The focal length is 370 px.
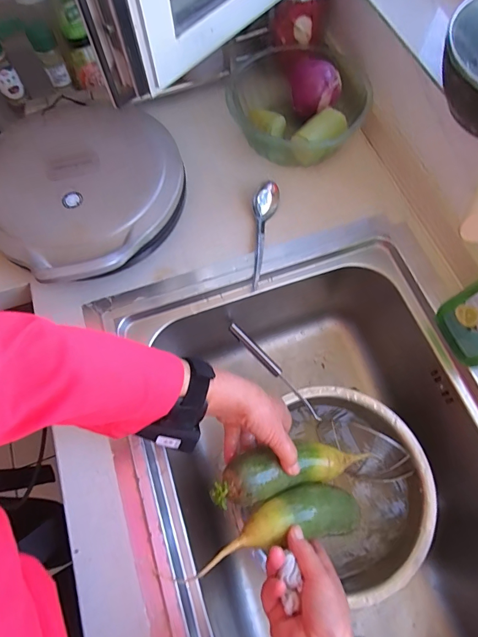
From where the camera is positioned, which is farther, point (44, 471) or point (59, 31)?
point (44, 471)

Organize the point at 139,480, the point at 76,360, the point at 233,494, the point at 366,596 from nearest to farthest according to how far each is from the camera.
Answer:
the point at 76,360 → the point at 233,494 → the point at 139,480 → the point at 366,596

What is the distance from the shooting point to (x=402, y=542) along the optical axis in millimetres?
514

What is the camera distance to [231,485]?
39.5cm

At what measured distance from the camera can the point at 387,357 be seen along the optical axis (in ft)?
2.200

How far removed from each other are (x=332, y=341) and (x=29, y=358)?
0.549 meters

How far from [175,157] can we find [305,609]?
519 millimetres

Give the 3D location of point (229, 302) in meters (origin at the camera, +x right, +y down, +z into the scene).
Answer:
(-0.013, -0.024, 0.539)

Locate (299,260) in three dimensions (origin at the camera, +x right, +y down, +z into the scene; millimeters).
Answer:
(89, -85, 543)

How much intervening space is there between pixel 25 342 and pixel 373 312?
1.866 feet

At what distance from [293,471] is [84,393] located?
0.244m

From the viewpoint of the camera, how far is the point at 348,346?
0.696 meters

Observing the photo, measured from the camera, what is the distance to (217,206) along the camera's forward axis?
602 mm

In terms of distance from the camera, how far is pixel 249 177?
0.607 m

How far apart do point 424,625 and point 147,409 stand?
0.549m

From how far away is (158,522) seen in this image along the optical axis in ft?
1.374

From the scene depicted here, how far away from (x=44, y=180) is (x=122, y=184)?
108mm

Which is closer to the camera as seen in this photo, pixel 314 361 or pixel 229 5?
pixel 229 5

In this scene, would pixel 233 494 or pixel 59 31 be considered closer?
pixel 233 494

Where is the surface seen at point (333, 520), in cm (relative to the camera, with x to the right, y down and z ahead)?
(10.4, 21.9, 41.2)

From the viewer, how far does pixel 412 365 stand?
0.649 metres

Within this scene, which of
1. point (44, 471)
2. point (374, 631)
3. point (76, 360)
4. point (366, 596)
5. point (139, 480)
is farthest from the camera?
point (44, 471)

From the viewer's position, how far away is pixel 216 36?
16.76 inches
